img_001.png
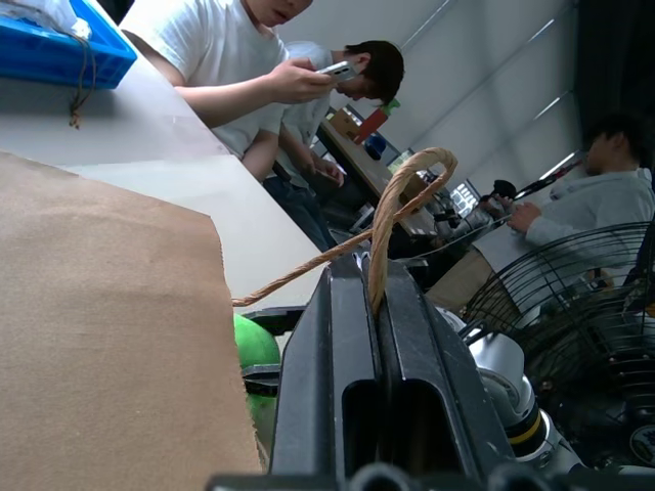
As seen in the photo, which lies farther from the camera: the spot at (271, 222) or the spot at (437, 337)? The farther one is the spot at (271, 222).
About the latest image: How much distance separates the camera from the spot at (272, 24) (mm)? 918 mm or so.
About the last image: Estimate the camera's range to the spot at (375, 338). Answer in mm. Looks like 65 mm.
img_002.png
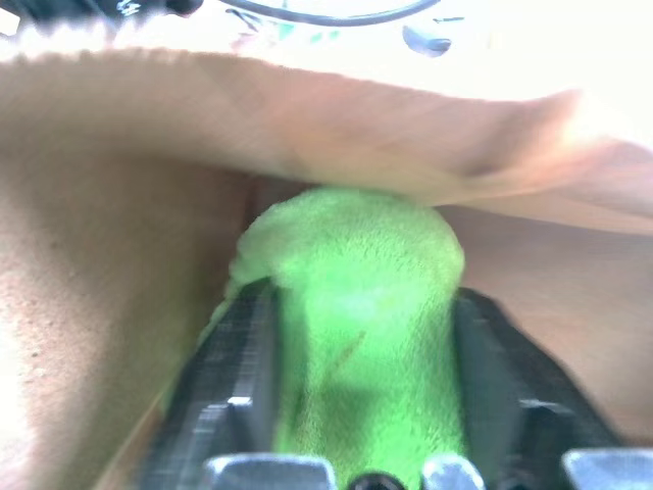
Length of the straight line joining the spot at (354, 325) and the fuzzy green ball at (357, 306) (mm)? It's about 4 mm.
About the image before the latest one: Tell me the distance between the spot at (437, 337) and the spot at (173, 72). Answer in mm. I get 844 mm.
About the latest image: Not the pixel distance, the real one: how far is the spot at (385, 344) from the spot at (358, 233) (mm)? Just about 25 mm.
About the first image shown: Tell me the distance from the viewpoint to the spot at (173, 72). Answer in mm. Estimated at 770 mm.
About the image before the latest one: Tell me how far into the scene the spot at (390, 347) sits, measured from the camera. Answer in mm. It's 65 mm away.
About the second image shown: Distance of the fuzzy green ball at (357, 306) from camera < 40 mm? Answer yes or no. no
